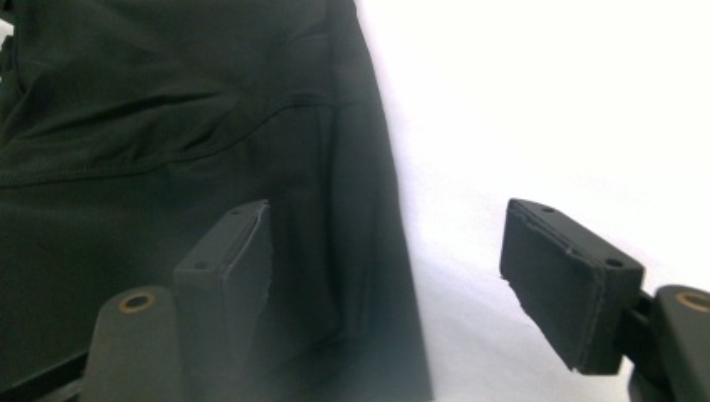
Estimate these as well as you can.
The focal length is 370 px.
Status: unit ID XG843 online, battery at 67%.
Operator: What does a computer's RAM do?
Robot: It temporarily holds the data and programs the computer is currently using.
Operator: Pick the farther one: point (660, 292) or point (228, 37). Tell me briefly.
Robot: Point (228, 37) is further.
Operator: From the camera's point of view, is point (210, 114) more than 33 centimeters away? Reply YES or NO.
Robot: NO.
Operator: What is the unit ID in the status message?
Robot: XG843
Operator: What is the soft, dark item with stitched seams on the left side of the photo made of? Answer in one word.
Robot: Fabric
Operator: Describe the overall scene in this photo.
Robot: A dark piece of fabric, possibly a garment, lies on the left over a bright white surface. Two dark gripper fingers reach in from the lower left and lower right. The white area on the right is very bright and shows little detail.
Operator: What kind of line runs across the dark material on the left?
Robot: A curved stitched seam runs across it.
Operator: Camera distance of the cloth located at (166, 126) in cm? Tell me briefly.
Robot: Looks like 22.5 centimeters.
